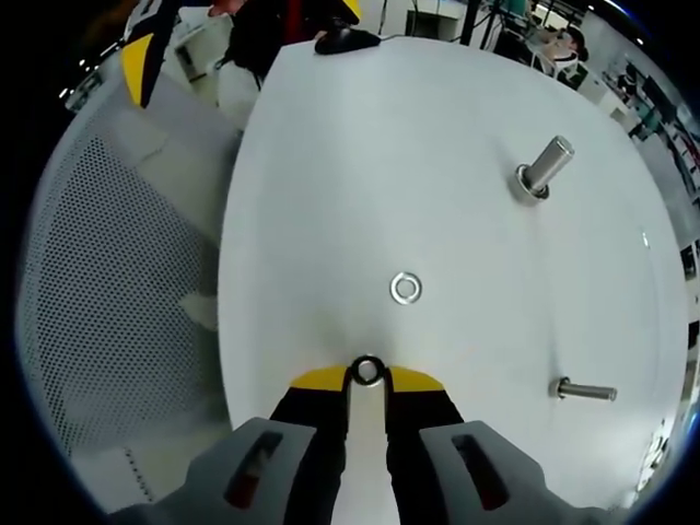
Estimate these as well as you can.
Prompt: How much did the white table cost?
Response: The photo can't show what the table cost.

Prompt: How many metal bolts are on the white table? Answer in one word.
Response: Two

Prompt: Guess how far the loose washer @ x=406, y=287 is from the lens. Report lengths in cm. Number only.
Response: 13.4

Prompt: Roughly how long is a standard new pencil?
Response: About 19 cm

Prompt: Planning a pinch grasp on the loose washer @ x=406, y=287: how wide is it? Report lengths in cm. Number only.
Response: 1.9

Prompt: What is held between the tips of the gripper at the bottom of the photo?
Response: A small metal ring

